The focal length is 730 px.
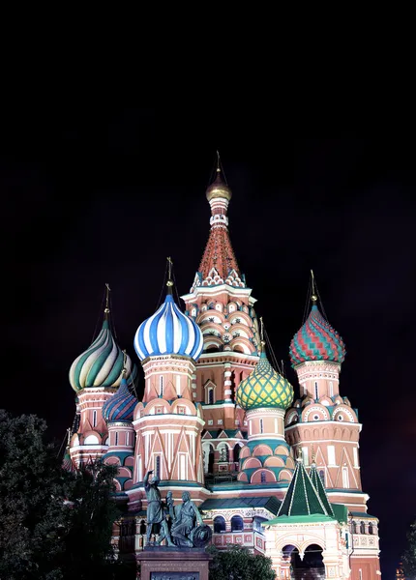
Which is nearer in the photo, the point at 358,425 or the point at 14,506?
the point at 14,506

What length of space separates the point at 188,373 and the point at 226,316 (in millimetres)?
7260

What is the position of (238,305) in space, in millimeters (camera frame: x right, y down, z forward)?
(1799, 942, 43250)

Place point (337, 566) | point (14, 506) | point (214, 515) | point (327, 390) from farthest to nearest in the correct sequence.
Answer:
point (327, 390), point (214, 515), point (337, 566), point (14, 506)

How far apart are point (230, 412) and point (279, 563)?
13.4 metres

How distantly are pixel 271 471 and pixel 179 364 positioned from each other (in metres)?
6.67

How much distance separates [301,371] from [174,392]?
8680mm

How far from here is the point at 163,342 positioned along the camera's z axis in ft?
117

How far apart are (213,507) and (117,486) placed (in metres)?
5.37

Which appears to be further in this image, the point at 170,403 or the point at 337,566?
the point at 170,403

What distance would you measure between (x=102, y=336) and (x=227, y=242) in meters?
9.94

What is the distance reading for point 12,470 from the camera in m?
21.4

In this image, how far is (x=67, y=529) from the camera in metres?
23.2

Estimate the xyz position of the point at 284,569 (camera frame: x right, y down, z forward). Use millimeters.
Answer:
(2856, 10401, 27203)

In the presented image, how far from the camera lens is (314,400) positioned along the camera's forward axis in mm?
39094

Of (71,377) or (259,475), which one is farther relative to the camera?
(71,377)

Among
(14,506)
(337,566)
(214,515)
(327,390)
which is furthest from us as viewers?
(327,390)

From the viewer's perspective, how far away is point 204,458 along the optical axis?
126 ft

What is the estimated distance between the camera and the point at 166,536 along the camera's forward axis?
19.3 m

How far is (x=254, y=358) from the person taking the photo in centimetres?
4191

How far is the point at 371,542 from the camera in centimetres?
3631

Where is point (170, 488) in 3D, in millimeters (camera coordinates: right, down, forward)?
(-1662, 8871, 32688)

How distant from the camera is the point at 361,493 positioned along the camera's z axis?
3731 centimetres
